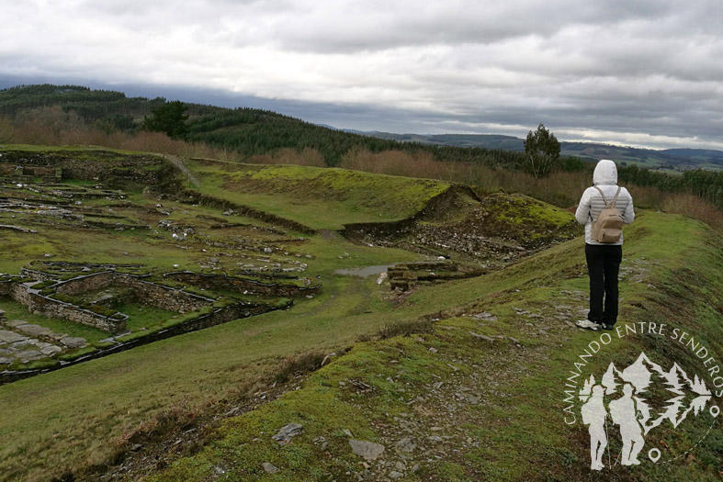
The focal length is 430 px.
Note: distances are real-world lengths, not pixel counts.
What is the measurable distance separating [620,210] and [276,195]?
156 feet

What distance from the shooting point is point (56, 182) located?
53001mm

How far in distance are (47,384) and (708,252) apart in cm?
2672

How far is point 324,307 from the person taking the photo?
20729mm

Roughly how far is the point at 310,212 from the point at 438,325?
36373 millimetres

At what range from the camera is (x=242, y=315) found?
754 inches

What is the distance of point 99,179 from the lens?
57.8 metres

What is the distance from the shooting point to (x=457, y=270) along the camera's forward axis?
28.1 metres

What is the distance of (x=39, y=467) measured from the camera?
6.60m

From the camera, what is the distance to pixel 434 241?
3968cm

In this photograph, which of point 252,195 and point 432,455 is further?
point 252,195

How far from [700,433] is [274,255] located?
2534cm

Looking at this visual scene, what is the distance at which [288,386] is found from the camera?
7.20m

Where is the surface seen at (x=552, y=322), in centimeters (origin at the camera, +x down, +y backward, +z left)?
(195, -1036, -457)

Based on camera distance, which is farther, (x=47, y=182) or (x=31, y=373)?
(x=47, y=182)

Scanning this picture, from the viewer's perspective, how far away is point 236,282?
70.4 feet

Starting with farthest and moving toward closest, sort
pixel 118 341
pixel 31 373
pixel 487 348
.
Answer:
pixel 118 341 → pixel 31 373 → pixel 487 348

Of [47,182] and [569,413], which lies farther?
[47,182]

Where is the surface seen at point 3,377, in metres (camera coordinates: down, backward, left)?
(3.71, -12.03, 9.71)

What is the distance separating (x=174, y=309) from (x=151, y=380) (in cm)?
823

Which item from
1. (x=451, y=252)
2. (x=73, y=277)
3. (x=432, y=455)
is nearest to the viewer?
(x=432, y=455)

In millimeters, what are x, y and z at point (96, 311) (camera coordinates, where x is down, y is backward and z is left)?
(2537, -15838, 9529)

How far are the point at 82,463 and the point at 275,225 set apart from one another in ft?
119
